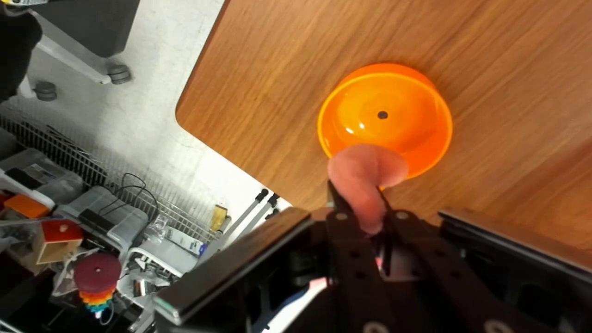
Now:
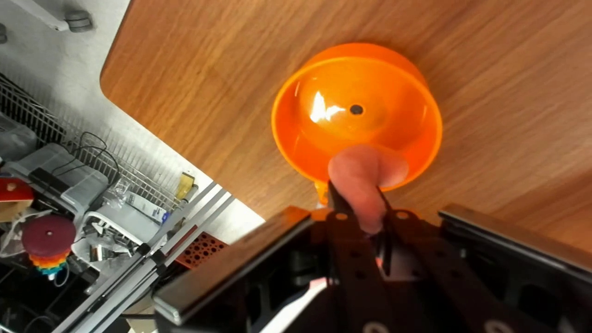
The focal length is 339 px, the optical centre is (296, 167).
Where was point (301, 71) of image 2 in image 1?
[337, 88]
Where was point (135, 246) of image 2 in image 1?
[175, 279]
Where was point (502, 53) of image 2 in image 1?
[491, 60]
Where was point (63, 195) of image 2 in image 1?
[109, 233]
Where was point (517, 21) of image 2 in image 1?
[499, 36]
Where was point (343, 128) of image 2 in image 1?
[372, 131]
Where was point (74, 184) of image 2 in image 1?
[118, 222]
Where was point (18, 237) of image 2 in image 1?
[70, 275]
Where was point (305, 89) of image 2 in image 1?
[341, 103]
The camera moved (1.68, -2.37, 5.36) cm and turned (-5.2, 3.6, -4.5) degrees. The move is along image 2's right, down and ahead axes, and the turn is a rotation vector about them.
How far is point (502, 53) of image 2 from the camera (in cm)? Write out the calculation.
In image 1: (491, 60)
Lens distortion: small
With the camera's turn undone = (491, 60) rotated by (5.2, -3.6, 4.5) degrees = (478, 44)
Shift in x = 478 - 502 = -24 px
Pixels from centre = 478 - 296 = 182 px
Depth = (focal length * move right - pixels from centre * move ahead) / shift = (339 * 1.68 - 182 * 5.36) / (-24) = (569.52 - 975.52) / (-24) = -406 / (-24) = 16.9 cm
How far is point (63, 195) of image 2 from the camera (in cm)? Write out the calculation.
In image 1: (109, 233)
Lens distortion: small
With the camera's turn undone = (109, 233) rotated by (5.2, -3.6, 4.5) degrees = (79, 187)
Shift in x = 79 - 63 = 16 px
Pixels from centre = 79 - 296 = -217 px
Depth = (focal length * move right - pixels from centre * move ahead) / shift = (339 * 1.68 - (-217) * 5.36) / 16 = (569.52 - (-1163.12)) / 16 = 1732.64 / 16 = 108.3 cm
